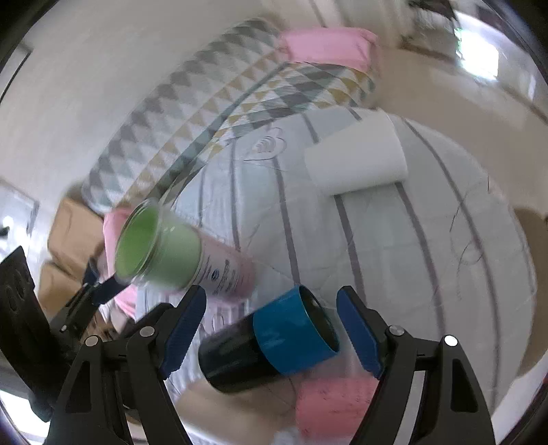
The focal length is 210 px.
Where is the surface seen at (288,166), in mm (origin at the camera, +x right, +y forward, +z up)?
(23, 256, 85)

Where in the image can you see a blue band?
[274,339]

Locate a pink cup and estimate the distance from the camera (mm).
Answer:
(334,404), 98 mm

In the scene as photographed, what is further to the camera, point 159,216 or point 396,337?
point 159,216

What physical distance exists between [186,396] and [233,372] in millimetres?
62

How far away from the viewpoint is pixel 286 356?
0.13 meters

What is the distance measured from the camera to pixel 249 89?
40.48 inches

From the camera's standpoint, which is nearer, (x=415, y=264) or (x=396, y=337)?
(x=396, y=337)

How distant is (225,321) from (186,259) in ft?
0.36

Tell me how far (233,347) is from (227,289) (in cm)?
5.7

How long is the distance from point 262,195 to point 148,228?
5.99 inches

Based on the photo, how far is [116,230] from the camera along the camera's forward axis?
825 mm

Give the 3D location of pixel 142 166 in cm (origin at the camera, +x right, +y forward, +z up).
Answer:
(-68.1, 94.1, 36.0)

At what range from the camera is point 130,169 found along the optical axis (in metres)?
0.91

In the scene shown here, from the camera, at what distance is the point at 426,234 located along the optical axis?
0.506 ft

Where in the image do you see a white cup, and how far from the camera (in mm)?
[356, 154], 159 mm

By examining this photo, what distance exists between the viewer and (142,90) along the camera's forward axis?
2.792ft

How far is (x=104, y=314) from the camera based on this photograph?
2.973ft

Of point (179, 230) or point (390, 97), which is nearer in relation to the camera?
point (179, 230)

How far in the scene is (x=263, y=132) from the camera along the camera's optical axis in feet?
1.00
